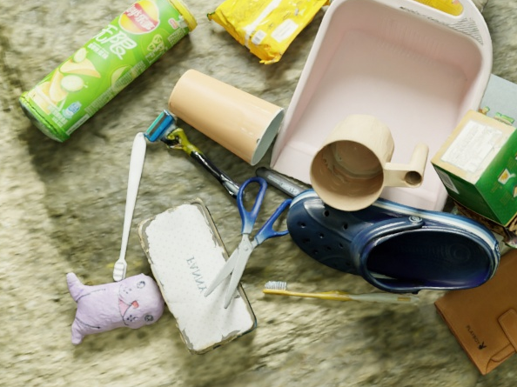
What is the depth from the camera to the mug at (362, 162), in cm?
90.3
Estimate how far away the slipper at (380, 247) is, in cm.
90.7
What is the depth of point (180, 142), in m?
0.958
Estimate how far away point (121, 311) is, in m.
0.897
